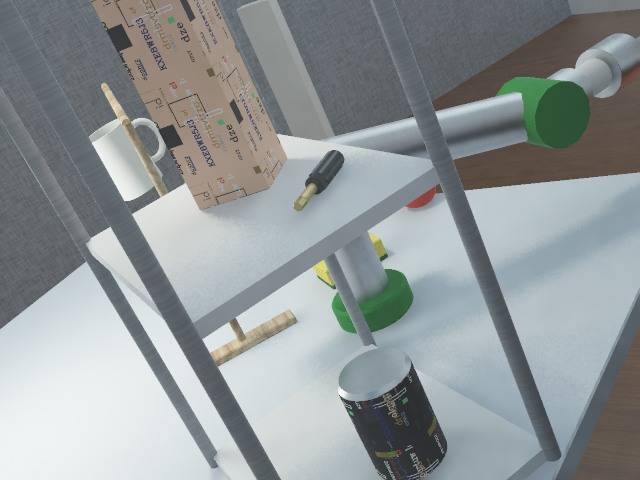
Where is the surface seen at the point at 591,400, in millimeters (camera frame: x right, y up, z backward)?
(262, -155, -780)

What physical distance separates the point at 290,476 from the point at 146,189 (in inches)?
20.64

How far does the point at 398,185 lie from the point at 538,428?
0.267 m

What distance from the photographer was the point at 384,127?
970 millimetres

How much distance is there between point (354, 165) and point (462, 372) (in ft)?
1.054

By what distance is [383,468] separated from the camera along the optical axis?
756mm

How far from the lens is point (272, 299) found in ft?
4.089

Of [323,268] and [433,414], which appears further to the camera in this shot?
[323,268]

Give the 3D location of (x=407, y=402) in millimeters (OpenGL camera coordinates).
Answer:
(78, -146, -723)

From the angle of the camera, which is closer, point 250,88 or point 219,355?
point 250,88

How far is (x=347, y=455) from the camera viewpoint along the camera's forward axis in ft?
2.717

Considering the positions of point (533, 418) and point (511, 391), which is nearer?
point (533, 418)

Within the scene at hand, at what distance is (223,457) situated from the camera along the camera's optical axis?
0.912 meters

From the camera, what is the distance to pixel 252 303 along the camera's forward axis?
563 millimetres

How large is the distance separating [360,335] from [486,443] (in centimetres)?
26.3

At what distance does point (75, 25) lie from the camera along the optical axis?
336.8cm

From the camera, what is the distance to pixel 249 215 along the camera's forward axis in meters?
0.686
